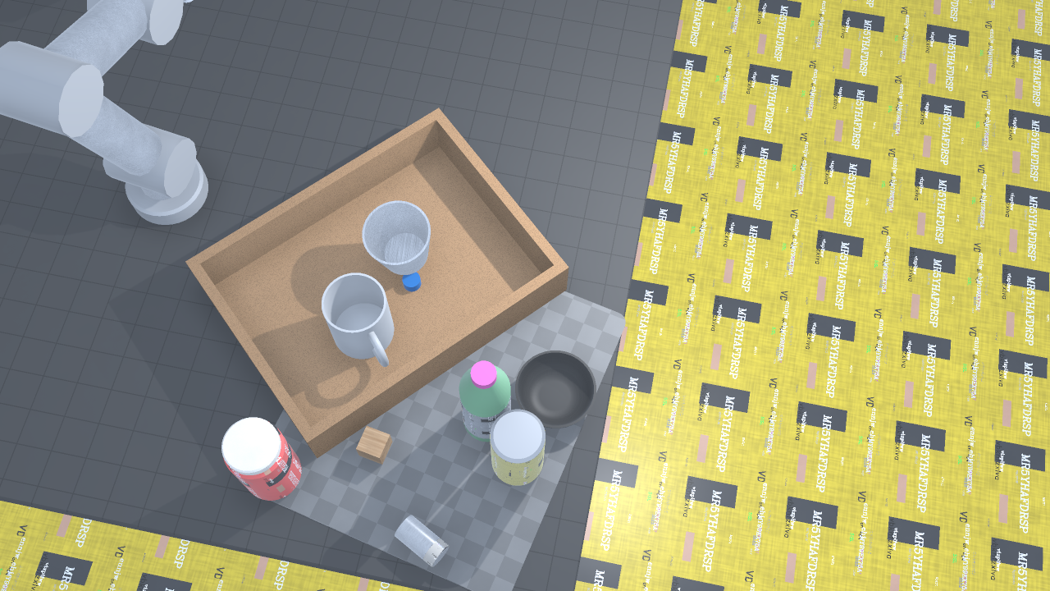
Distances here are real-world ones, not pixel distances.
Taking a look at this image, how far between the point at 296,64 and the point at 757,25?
129.5 centimetres

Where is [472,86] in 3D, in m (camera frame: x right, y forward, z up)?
(-0.077, 1.647, 0.309)

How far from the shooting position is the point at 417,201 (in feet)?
5.143

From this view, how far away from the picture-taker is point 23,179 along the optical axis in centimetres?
158.0

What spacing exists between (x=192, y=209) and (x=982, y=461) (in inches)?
61.29

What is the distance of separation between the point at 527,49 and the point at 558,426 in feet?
1.963

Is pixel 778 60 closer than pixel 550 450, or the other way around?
pixel 550 450

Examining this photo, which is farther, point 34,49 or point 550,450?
point 550,450

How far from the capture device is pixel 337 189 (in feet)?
4.979

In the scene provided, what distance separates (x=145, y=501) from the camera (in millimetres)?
1403

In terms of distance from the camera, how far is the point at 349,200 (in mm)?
1564

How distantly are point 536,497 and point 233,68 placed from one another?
784 millimetres

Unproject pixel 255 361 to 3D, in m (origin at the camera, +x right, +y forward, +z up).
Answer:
(-0.338, 1.397, -0.083)

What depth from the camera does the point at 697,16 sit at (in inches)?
101.49

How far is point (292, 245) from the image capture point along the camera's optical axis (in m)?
1.540

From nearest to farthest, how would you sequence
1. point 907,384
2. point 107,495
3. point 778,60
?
point 107,495 < point 907,384 < point 778,60

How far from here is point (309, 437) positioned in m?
1.359
